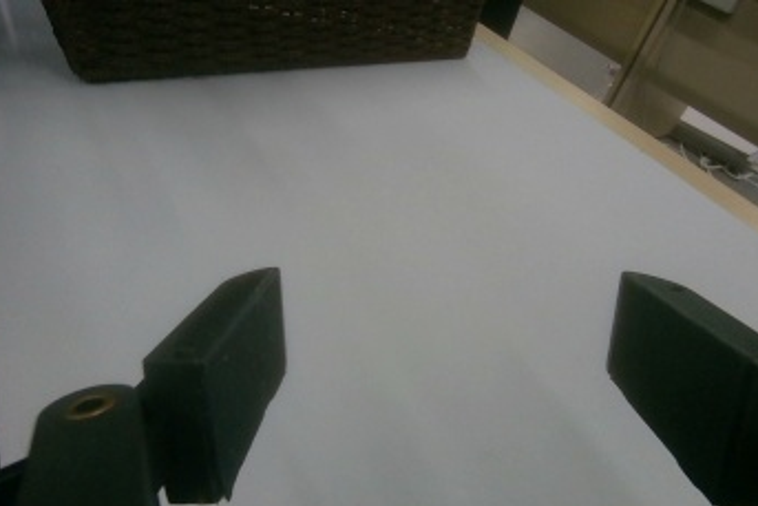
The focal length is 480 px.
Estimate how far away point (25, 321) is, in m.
0.21
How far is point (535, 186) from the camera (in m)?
0.37
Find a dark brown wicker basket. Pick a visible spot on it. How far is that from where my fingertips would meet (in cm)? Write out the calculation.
Where the fingertips would meet: pixel (441, 293), depth ≈ 11.2 cm
Dark brown wicker basket: pixel (129, 38), depth ≈ 33.9 cm
Forward = object depth − fingertip depth = 33.9 − 11.2 = 22.7 cm
Right of the fingertips ≈ -20.4 cm
Down from the fingertips ≈ -16.8 cm
Straight-line distance = √(forward² + right² + down²) = √(22.7² + (-20.4)² + (-16.8)²) = 34.8 cm
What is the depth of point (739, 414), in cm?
6.7
